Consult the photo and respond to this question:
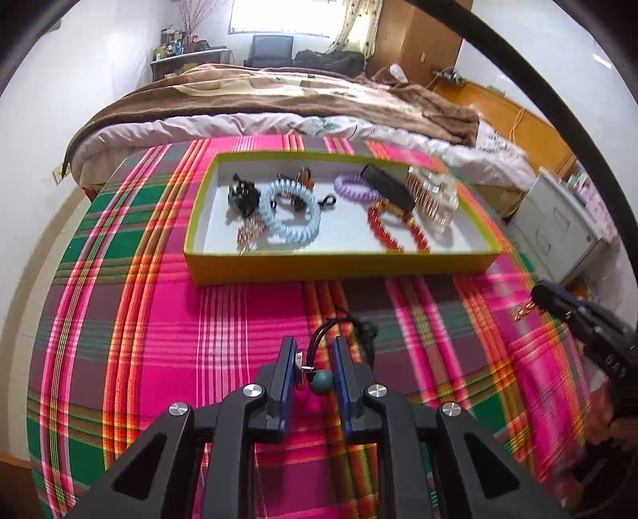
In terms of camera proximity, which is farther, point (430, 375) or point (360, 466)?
point (430, 375)

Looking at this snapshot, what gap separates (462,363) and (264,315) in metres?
0.15

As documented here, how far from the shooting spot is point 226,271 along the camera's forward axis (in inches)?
5.97

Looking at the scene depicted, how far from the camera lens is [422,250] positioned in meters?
0.21

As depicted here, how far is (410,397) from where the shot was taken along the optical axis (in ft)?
0.45

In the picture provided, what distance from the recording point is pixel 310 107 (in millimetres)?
620

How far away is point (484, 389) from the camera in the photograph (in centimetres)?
14.2

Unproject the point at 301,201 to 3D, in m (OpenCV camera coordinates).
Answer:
(-0.014, -0.071, 0.218)

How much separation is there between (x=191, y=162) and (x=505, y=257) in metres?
0.43

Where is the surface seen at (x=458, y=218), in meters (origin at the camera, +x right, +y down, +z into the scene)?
(0.171, -0.072, 0.252)

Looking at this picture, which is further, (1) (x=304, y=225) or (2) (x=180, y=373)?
(1) (x=304, y=225)

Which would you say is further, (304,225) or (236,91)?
(236,91)

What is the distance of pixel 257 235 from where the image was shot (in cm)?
19.2

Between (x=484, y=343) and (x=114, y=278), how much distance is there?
12.31 inches

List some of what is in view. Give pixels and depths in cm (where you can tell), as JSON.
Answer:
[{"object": "yellow-green box", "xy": [339, 265], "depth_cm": 16.5}, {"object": "light blue coil band", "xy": [288, 213]}, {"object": "brown blanket", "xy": [278, 95], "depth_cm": 70.0}, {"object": "green bead", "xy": [322, 381], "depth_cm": 11.9}, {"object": "red bead bracelet", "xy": [398, 227]}, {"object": "small gold ornament", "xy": [522, 311]}]

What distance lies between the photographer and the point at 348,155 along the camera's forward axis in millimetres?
252

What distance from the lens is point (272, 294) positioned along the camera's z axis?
0.17 meters

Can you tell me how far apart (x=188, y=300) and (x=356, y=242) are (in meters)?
0.14
